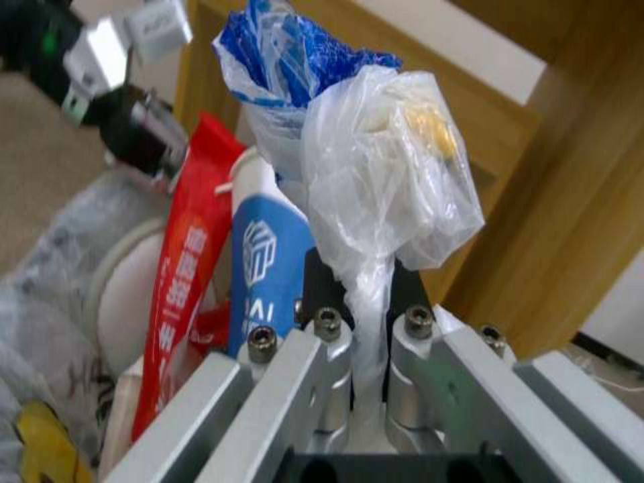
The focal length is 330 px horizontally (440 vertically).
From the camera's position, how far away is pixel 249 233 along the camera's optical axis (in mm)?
183

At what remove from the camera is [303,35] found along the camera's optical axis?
0.12m

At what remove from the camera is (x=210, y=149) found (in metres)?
0.23

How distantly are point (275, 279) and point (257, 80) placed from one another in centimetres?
8.0

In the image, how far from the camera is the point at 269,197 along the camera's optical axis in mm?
187

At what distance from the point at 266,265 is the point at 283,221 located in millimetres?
22

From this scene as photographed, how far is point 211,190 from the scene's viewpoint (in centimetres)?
22.3

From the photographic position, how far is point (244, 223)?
0.615ft

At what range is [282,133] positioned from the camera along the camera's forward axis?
12.0 cm

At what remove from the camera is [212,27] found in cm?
53.9

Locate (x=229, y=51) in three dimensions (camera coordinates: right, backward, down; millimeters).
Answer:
(-36, -124, -54)

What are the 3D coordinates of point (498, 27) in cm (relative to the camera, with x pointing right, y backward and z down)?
(35.0, -64.8, -32.0)

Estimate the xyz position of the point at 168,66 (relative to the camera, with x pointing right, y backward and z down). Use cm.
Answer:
(-49.5, -102.4, -41.1)

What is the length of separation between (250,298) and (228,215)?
68mm

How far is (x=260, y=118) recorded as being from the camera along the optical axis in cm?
12.0

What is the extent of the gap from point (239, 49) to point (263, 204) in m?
0.07
